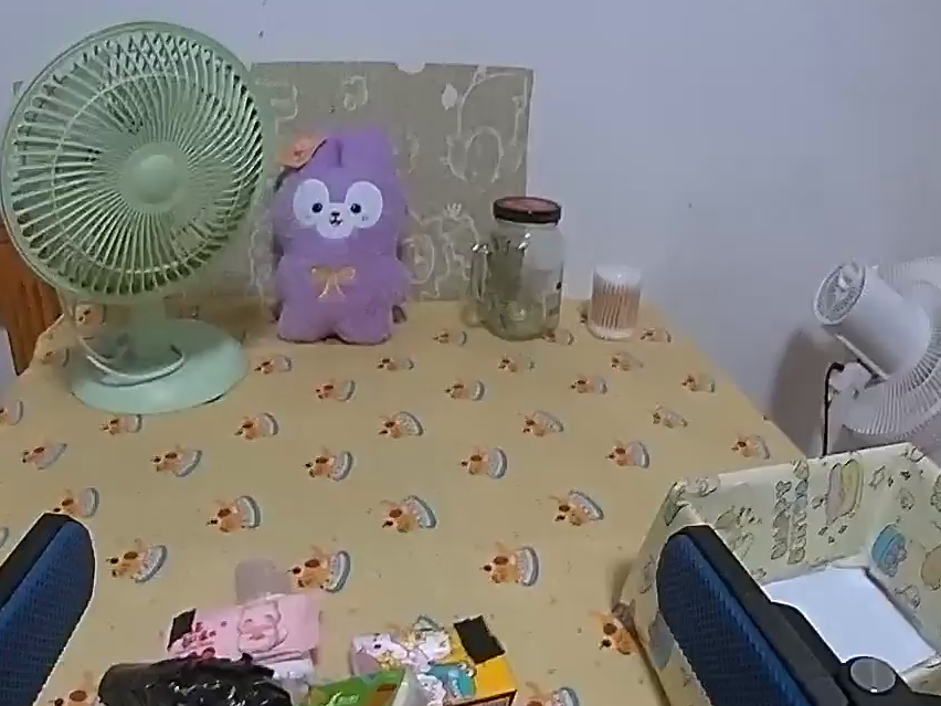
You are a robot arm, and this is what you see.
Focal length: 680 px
The purple plush bunny at column 342, row 204: how wide in m? No need to be exact. Digits only.
0.13
Please estimate how far the green desk fan at column 134, row 149 lies from the purple plush bunny at column 342, row 204. (Unit: m) No need to be exact. Digits only.
0.27
What is the distance between the camera and the green desk fan at column 134, row 149 in m? No need to be exact. Digits only.
0.45
I want to know how far the purple plush bunny at column 342, row 204 is from the camera. (Unit: m) No need to be exact. Digits only.
0.68
